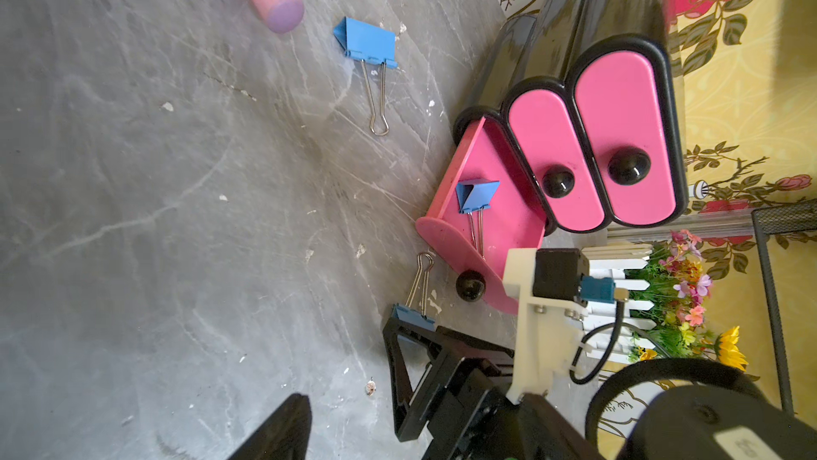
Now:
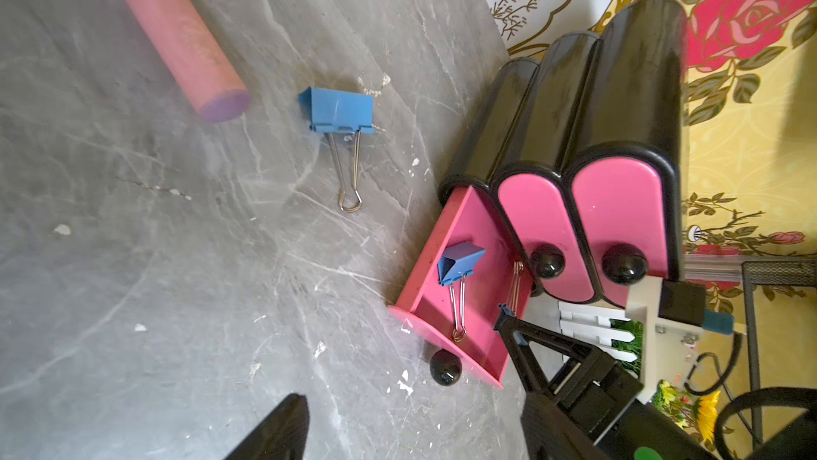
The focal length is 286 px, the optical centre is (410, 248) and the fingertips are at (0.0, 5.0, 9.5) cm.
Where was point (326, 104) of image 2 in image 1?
[357, 33]
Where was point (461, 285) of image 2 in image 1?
[479, 216]
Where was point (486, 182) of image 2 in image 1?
[497, 110]
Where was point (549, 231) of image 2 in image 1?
[557, 149]
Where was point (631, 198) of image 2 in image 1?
[629, 94]
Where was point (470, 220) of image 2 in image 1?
[483, 156]
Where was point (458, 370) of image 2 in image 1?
[482, 290]
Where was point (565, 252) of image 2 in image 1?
[574, 171]
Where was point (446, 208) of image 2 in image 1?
[461, 145]
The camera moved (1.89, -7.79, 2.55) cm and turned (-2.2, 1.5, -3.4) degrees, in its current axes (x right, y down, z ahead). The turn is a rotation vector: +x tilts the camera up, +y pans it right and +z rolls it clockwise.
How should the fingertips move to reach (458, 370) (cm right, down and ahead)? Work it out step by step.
In image 1: (482, 290)
Lens distortion: small
Without the rotation = (482, 290) rotated by (2.2, -1.5, 3.4) degrees = (471, 283)
Shift in y = 283 − 370 = -87 px
Pixels from centre = 283 − 248 = 35 px
Depth = (focal length × move down − pixels from centre × move ahead) / shift = (286 × (-7.79) − 35 × 2.55) / (-87) = (-2227.94 − 89.25) / (-87) = -2317.19 / (-87) = 26.6 cm
Right of the camera ≈ 4.5 cm
Down from the camera ≈ 10.7 cm
From the fingertips = (right, down, depth) − fingertips = (4.5, 10.7, 26.6) − (0.0, 5.0, 9.5) = (4.5, 5.7, 17.1) cm
Would the fingertips close on that exact spot? no
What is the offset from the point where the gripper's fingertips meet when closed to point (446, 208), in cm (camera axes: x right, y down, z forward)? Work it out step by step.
In image 1: (461, 145)
Lens distortion: small
Without the rotation = (461, 145) rotated by (2.2, -1.5, 3.4) degrees = (460, 136)
Shift in y = 136 − 208 = -72 px
Pixels from centre = 136 − 248 = -112 px
Depth = (focal length × move down − pixels from centre × move ahead) / shift = (286 × (-7.79) − (-112) × 2.55) / (-72) = (-2227.94 − (-285.6)) / (-72) = -1942.34 / (-72) = 27.0 cm
Right of the camera ≈ 3.4 cm
Down from the camera ≈ -3.6 cm
From the fingertips = (right, down, depth) − fingertips = (3.4, -3.6, 27.0) − (0.0, 5.0, 9.5) = (3.4, -8.6, 17.5) cm
Would the fingertips close on that exact spot? no
